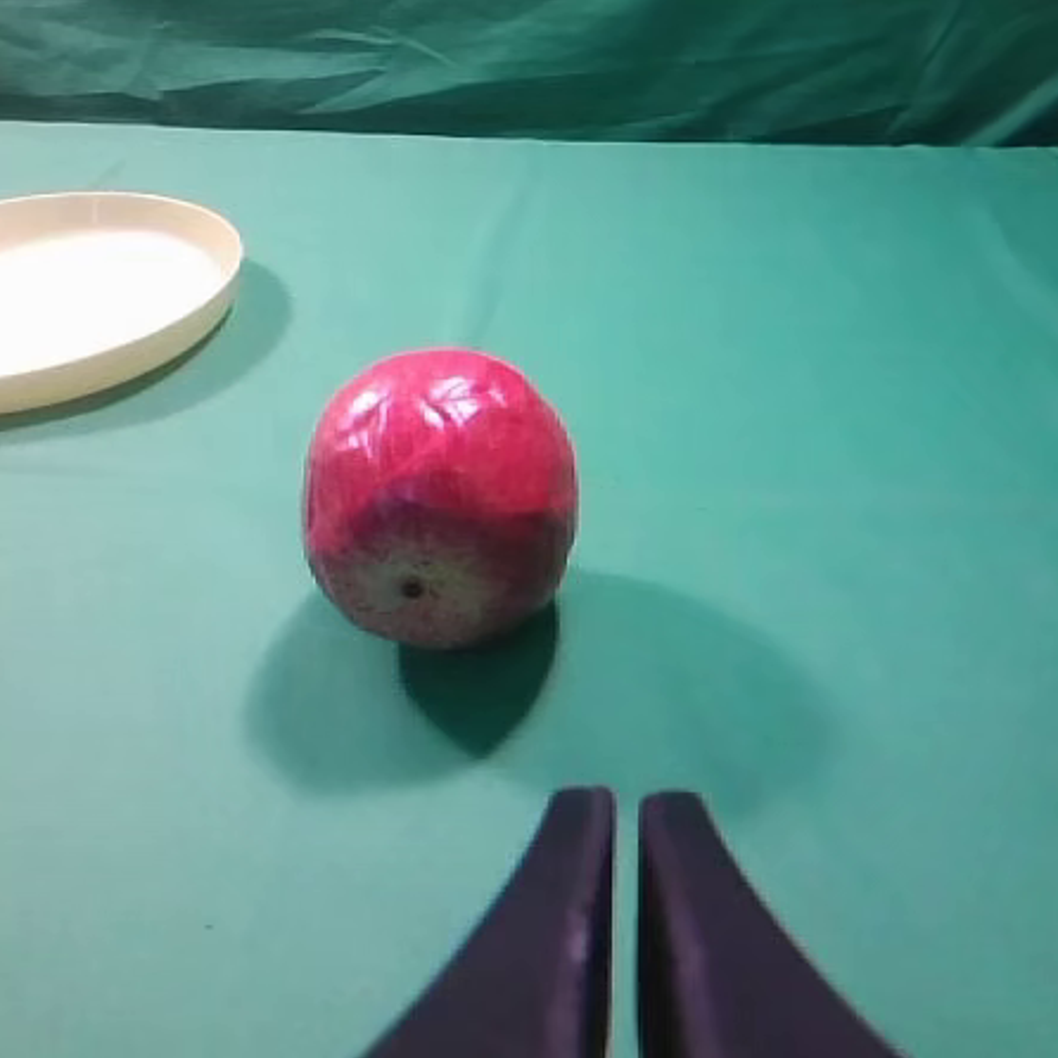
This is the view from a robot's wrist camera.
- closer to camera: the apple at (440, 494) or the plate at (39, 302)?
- the apple
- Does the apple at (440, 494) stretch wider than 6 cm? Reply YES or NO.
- YES
